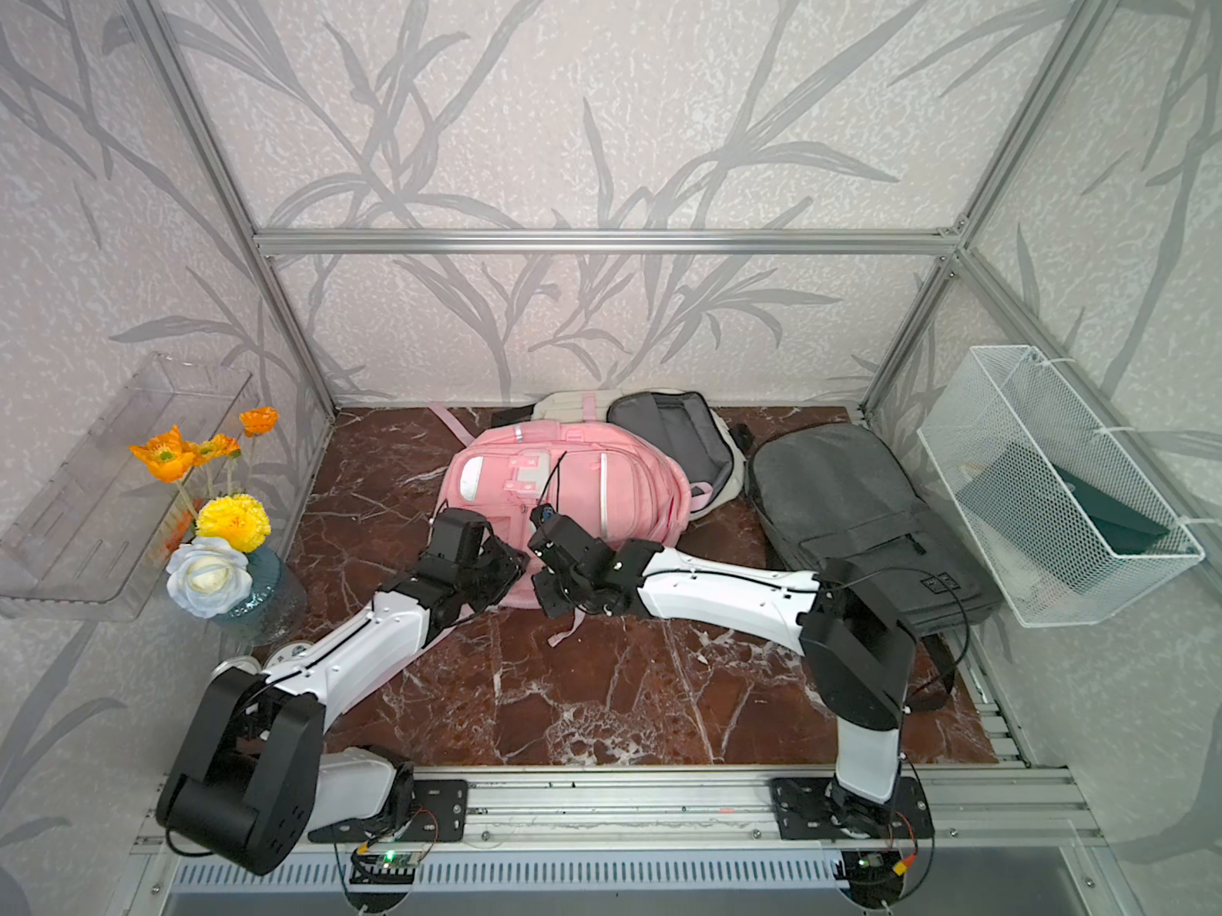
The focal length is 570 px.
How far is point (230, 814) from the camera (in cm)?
41.4
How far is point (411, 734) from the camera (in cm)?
81.7
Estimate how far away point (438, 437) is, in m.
1.177
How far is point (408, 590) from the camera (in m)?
0.645
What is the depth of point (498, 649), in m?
0.894
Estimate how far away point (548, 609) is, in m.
0.766
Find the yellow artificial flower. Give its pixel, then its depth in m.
(241, 520), 0.681 m
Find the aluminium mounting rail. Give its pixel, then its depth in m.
(506, 811), 0.765 m
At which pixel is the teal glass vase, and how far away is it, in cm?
(263, 620), 88.6 cm
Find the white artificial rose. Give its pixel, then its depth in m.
(223, 582), 0.613 m
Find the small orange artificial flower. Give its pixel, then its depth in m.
(255, 422), 0.750 m
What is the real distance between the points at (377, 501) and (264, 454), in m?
0.215
